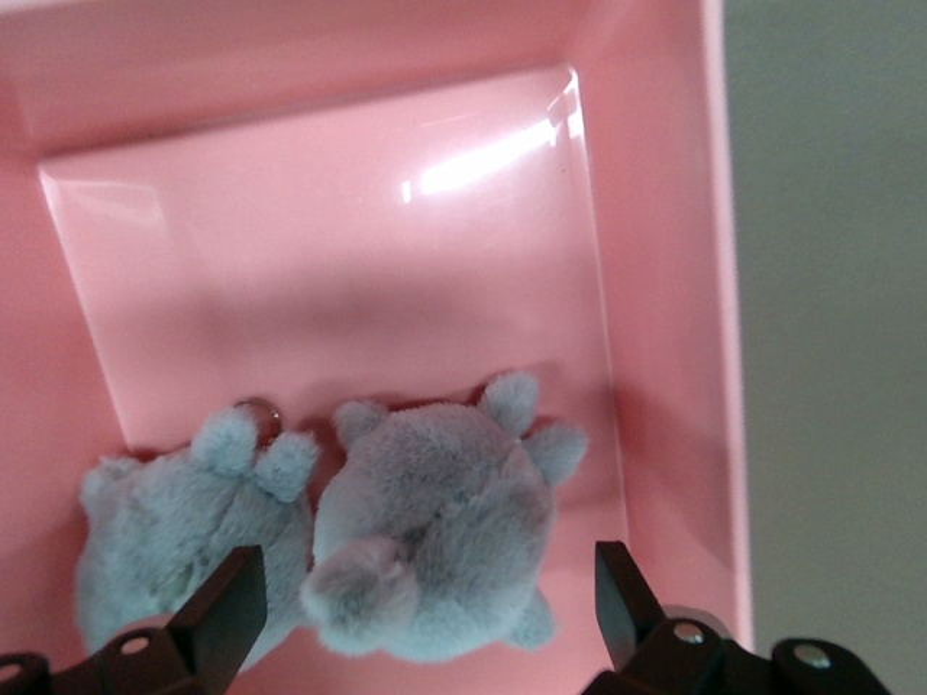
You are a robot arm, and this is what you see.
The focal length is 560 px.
Can you tell me the distance from the gripper's fingers to the plush toy @ <436, 513>? I need it in mm.
30 mm.
